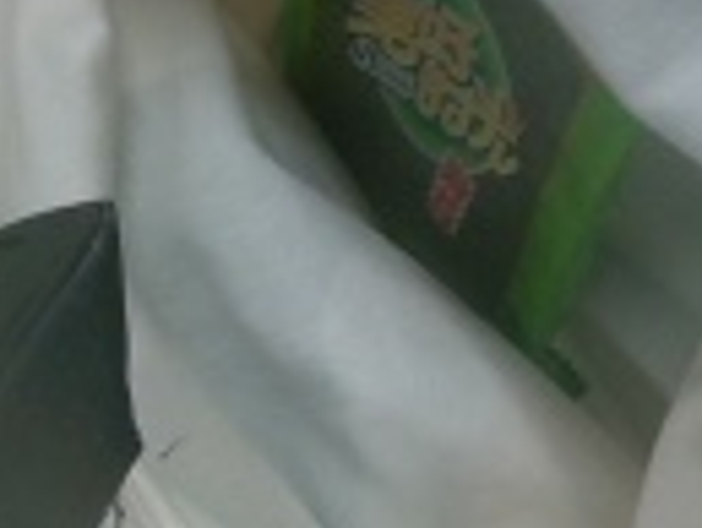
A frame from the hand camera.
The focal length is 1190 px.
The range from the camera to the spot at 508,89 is 0.225m.
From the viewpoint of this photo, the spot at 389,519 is 0.235m away.
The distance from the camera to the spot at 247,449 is 0.226m.
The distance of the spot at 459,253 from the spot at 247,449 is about 0.070m.
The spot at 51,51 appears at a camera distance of 0.227m.
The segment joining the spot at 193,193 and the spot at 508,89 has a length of 0.066m.
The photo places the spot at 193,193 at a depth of 0.239m.
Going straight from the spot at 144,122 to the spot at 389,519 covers 0.093m.
